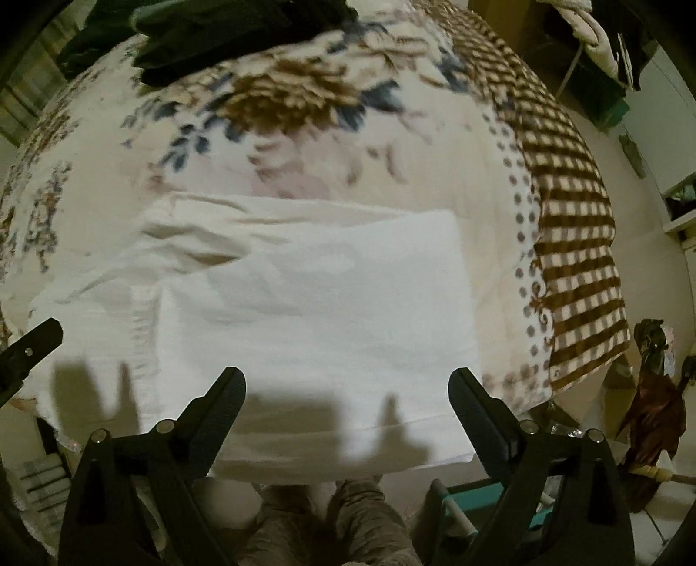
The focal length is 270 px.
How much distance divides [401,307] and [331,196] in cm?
10.2

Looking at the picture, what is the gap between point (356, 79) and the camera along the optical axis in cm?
21.9

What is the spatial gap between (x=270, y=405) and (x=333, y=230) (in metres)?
0.14

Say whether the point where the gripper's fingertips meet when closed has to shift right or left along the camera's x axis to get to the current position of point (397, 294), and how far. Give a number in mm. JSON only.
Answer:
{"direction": "right", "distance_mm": 36}

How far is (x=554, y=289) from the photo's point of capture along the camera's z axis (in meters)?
0.21

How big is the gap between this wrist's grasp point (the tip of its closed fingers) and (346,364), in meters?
0.06

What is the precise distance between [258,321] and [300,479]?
0.13 meters

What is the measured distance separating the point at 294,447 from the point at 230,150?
26.3cm

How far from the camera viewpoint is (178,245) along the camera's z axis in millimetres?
194

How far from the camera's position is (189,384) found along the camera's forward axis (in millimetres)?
175

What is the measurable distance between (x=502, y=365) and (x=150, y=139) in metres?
0.45

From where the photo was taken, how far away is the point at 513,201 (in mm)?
206

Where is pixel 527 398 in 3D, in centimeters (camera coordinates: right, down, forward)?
(17.0, 9.8, 19.4)

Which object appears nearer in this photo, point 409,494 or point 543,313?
point 543,313

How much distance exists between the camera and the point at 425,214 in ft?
0.65

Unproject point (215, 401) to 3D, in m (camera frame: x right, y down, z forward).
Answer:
(-0.045, 0.037, 0.078)

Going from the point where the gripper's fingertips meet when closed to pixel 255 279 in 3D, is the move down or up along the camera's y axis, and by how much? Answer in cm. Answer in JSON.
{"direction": "up", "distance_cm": 4.7}

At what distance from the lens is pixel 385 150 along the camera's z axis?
20.7 centimetres

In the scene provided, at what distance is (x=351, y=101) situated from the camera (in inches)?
8.42

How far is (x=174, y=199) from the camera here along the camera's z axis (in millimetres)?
199

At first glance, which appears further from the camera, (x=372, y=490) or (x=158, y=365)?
(x=372, y=490)

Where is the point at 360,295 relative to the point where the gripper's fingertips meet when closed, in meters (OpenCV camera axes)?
(0.009, -0.035, 0.060)

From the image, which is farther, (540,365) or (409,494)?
(409,494)

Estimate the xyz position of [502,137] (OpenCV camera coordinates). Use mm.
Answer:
(166, -166, 212)

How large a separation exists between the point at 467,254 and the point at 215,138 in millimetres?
263
